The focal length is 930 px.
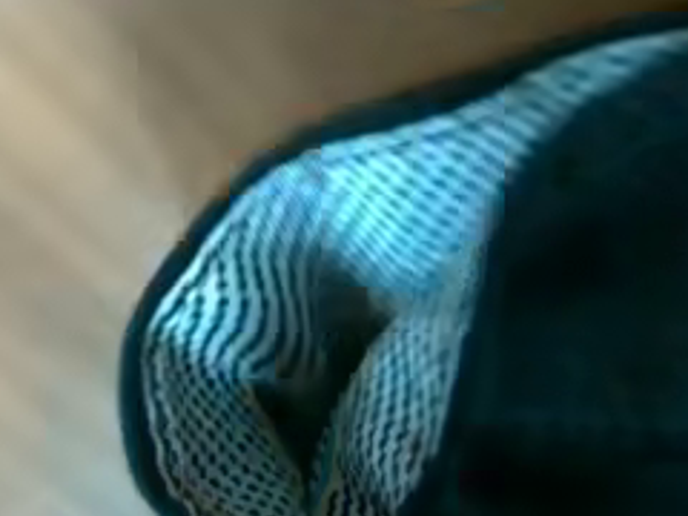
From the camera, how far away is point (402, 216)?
3.35 inches

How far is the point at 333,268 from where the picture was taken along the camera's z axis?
89 millimetres

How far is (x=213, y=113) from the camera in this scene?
79mm

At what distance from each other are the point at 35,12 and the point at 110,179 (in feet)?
0.06

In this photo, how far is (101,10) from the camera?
0.238ft

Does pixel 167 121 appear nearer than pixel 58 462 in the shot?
Yes

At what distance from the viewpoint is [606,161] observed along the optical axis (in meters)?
0.08

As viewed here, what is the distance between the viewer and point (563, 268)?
0.294ft

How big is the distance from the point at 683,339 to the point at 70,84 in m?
0.07

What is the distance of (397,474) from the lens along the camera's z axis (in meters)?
0.09

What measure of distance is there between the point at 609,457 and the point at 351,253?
41mm

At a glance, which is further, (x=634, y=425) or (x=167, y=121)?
(x=634, y=425)

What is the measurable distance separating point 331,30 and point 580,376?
47 millimetres

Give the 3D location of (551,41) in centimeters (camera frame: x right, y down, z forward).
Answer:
(1.7, -1.8, 7.4)

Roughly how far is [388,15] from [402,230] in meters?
0.02

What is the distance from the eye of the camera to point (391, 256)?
88mm

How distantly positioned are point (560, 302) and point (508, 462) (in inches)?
0.91

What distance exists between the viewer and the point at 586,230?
0.285ft

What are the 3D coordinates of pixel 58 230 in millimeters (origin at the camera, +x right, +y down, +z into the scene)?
(-27, -3, 88)

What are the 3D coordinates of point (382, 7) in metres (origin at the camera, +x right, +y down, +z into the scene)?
(0.003, -0.020, 0.072)
